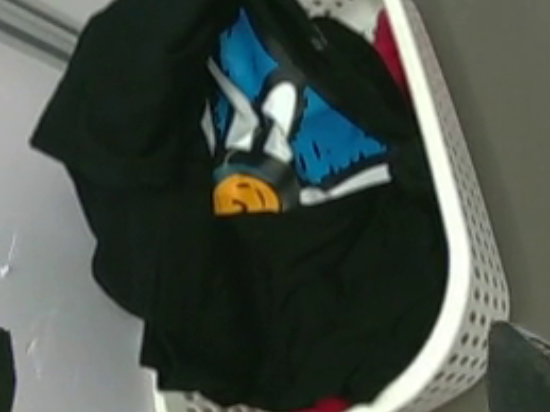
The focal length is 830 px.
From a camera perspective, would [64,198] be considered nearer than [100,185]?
No

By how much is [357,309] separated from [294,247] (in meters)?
0.05

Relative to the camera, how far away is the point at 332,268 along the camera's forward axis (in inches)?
17.61

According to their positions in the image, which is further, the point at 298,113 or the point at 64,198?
the point at 64,198

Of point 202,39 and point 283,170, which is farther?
point 283,170

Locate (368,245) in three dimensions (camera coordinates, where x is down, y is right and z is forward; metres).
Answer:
(0.021, 0.050, 0.448)

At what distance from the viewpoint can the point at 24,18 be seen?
610 mm

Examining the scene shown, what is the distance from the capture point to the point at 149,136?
42.5 centimetres

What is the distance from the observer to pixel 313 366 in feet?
1.38

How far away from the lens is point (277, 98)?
1.405 feet

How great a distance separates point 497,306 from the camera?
1.442 ft

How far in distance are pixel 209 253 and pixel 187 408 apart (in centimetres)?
13.6

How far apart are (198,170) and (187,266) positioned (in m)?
0.06

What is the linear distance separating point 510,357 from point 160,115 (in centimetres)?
31.1

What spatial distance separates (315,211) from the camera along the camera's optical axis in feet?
1.46

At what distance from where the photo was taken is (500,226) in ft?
1.59

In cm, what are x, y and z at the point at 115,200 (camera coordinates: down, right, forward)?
(-0.3, -9.0, 46.3)

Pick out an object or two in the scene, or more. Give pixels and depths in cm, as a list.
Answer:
- white basket (470, 260): 39.4 cm
